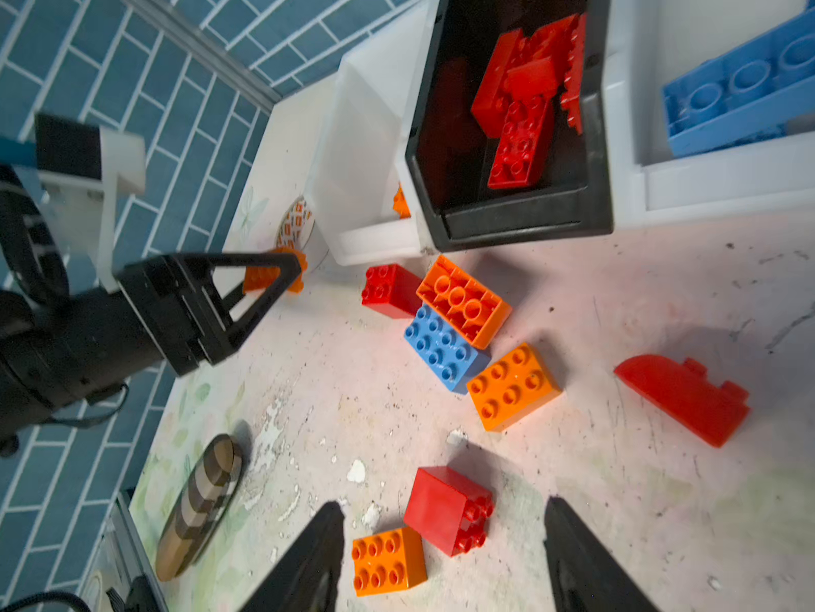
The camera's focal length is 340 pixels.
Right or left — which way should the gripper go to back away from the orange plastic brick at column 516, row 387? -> Left
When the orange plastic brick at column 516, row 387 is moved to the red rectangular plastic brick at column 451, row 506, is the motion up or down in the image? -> Down
